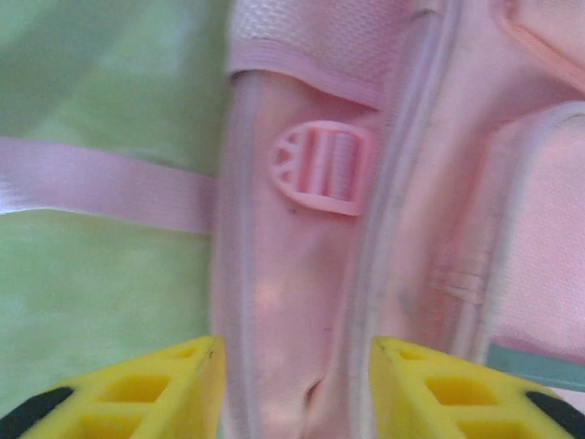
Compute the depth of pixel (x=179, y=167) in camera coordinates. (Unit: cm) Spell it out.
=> fifteen centimetres
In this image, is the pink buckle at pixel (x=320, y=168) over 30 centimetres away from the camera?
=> no
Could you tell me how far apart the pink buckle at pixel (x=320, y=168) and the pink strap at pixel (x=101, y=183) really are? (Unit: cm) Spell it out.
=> eight centimetres
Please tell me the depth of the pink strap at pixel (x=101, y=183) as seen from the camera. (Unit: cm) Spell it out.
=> fourteen centimetres
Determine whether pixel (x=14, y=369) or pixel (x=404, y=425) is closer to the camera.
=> pixel (x=404, y=425)
